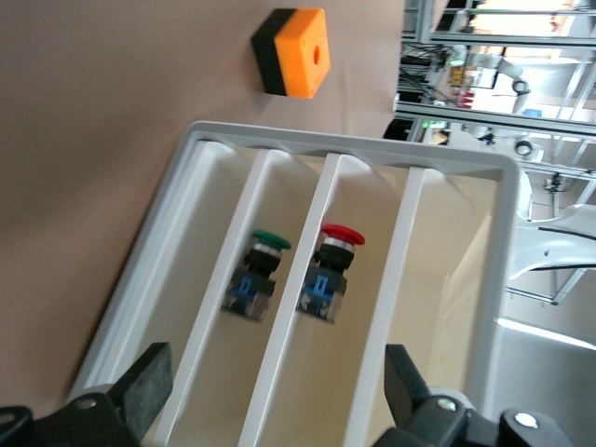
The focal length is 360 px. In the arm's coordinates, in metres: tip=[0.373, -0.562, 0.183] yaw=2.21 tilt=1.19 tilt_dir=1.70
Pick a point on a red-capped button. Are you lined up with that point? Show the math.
Red-capped button: at (328, 272)
Spot straight below the gripper: (17, 263)
Gap right in the picture ≈ 0.116 m
Gap up in the picture ≈ -0.039 m
Picture right, in the arm's axes = (cos(yaw), sin(yaw)) = (cos(2.21), sin(2.21)) = (-0.597, 0.803)
Picture up, in the arm's axes = (-sin(yaw), cos(yaw)) = (-0.803, -0.597)
Move = gap right × picture right + gap up × picture up = 0.116 × (-0.597, 0.803) + (-0.039) × (-0.803, -0.597) = (-0.038, 0.116) m
New position = tip + move = (0.373, -0.562) + (-0.038, 0.116) = (0.335, -0.446) m
Length of the move = √((-0.038)² + 0.116²) = 0.122 m
Lined up (within 0.02 m)? 0.122 ≥ 0.02, so no
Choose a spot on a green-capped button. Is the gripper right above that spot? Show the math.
Green-capped button: at (258, 276)
Spot straight below the gripper: (17, 263)
Gap right in the picture ≈ 0.114 m
Gap up in the picture ≈ -0.063 m
Picture right, in the arm's axes = (cos(yaw), sin(yaw)) = (cos(2.21), sin(2.21)) = (-0.597, 0.803)
Picture up, in the arm's axes = (-sin(yaw), cos(yaw)) = (-0.803, -0.597)
Move = gap right × picture right + gap up × picture up = 0.114 × (-0.597, 0.803) + (-0.063) × (-0.803, -0.597) = (-0.017, 0.129) m
New position = tip + move = (0.373, -0.562) + (-0.017, 0.129) = (0.356, -0.433) m
Length of the move = √((-0.017)² + 0.129²) = 0.130 m
Lined up (within 0.02 m)? 0.130 ≥ 0.02, so no
